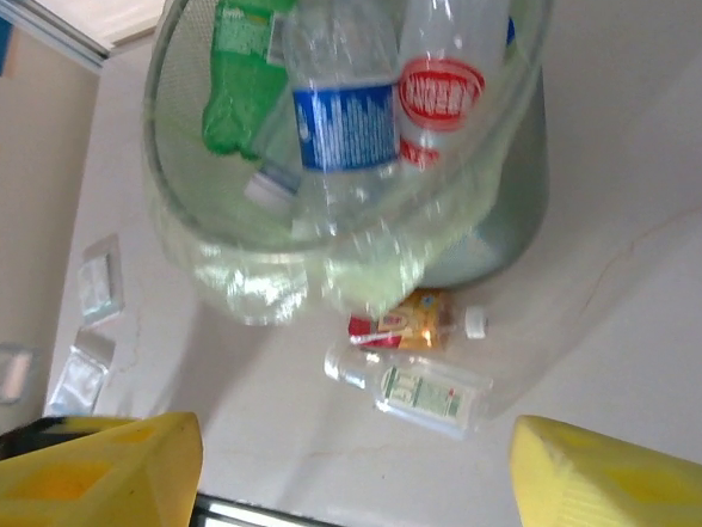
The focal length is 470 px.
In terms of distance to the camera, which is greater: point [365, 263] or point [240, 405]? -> Point [240, 405]
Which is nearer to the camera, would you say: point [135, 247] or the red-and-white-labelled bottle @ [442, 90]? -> The red-and-white-labelled bottle @ [442, 90]
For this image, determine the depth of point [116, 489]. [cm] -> 6.2 cm
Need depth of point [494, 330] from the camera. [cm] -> 45.6 cm
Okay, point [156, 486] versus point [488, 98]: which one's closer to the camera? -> Point [156, 486]
